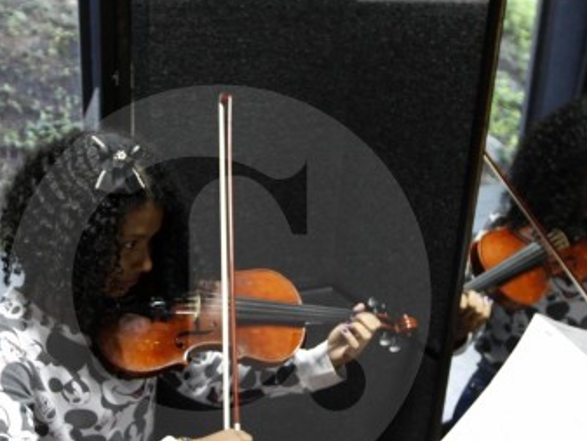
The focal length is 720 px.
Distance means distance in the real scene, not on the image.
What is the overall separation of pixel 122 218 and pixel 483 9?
2.13 ft

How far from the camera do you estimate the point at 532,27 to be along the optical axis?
44.7 inches

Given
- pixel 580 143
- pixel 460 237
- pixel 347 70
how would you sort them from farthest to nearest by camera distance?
1. pixel 347 70
2. pixel 460 237
3. pixel 580 143

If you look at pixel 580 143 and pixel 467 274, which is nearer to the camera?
pixel 580 143

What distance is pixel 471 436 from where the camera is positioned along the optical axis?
3.41 ft

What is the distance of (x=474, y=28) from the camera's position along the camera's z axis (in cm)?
123

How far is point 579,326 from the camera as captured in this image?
3.59ft

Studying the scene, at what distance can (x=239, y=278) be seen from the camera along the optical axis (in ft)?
4.46

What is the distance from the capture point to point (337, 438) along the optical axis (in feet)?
5.23

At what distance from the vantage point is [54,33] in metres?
1.47

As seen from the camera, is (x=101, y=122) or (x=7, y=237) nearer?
(x=7, y=237)

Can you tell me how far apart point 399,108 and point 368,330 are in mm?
414

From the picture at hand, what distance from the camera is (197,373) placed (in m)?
1.33

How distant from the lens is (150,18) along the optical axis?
1382 mm

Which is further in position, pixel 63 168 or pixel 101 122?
pixel 101 122

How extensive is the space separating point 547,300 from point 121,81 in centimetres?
89

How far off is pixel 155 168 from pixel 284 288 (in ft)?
1.22

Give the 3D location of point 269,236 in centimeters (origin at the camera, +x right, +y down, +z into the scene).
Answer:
(-5, 4, 151)

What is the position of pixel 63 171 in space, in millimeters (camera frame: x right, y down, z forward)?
(-355, -74, 1097)

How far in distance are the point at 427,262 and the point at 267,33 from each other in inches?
21.4

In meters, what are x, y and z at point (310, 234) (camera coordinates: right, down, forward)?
(0.03, 0.03, 1.53)

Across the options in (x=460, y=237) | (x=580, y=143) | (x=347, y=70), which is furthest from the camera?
(x=347, y=70)

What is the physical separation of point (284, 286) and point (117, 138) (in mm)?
433
